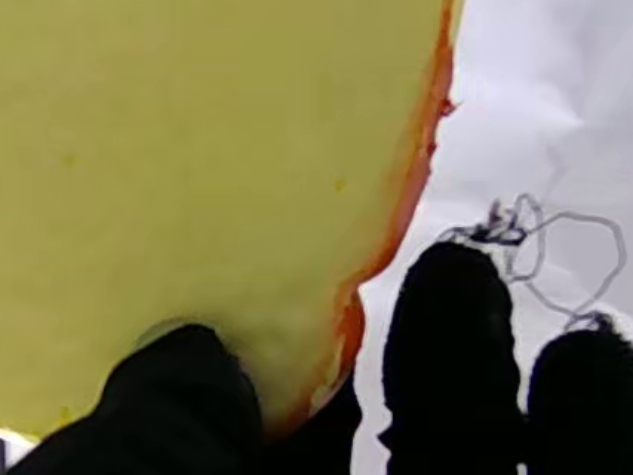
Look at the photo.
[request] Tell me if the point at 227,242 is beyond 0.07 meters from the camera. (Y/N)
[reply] Y
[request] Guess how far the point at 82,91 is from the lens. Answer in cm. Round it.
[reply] roughly 12 centimeters
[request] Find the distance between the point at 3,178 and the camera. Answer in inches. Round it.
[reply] roughly 5 inches
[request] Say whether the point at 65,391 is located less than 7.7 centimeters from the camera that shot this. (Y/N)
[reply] N
